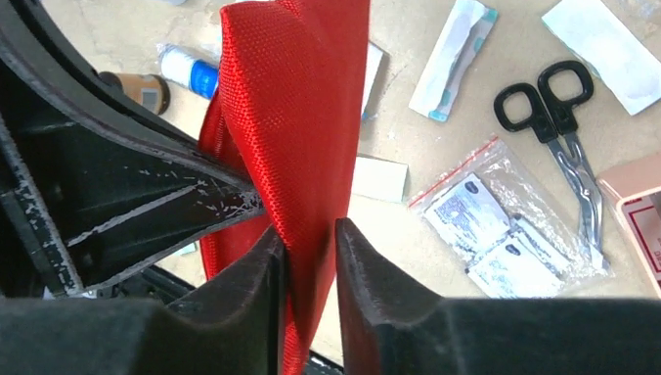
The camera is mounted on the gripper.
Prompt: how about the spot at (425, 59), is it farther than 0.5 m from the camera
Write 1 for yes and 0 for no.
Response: 0

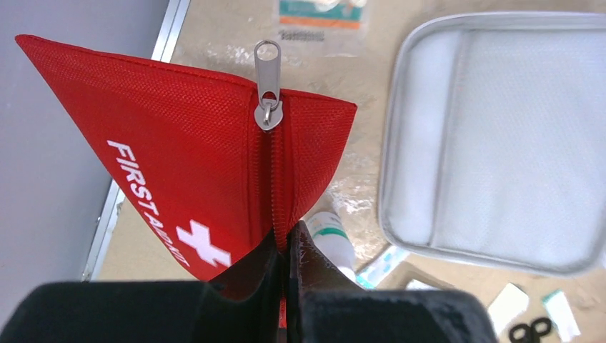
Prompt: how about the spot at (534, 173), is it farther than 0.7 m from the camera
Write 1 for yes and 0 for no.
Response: 0

